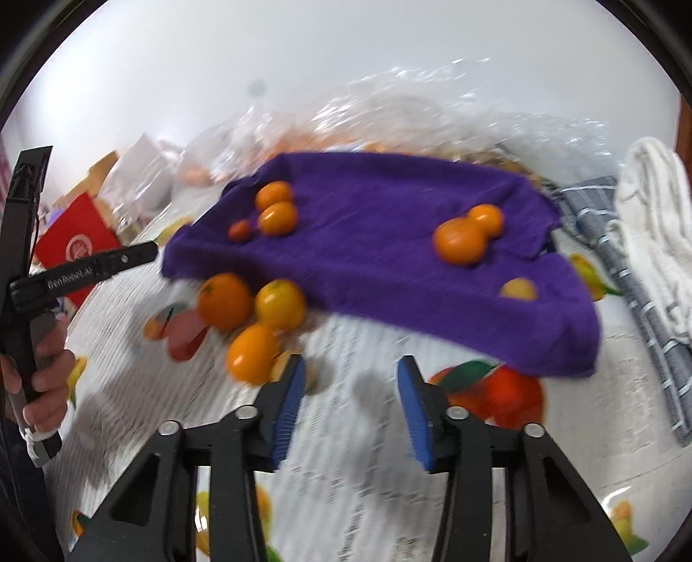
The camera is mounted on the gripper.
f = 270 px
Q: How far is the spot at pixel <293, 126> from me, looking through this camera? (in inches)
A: Approx. 13.7 inches.
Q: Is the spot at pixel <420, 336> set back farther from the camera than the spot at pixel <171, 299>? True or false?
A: False.
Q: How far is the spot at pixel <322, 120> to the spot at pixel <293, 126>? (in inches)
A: Approx. 2.2 inches.
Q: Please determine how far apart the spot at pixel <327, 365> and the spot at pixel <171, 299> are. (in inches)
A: Approx. 6.8 inches.
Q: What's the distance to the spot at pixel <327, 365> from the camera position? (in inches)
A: Approx. 6.4 inches.
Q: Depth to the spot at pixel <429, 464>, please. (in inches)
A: Approx. 2.4 inches.
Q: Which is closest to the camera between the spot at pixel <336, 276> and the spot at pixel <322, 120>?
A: The spot at pixel <336, 276>.
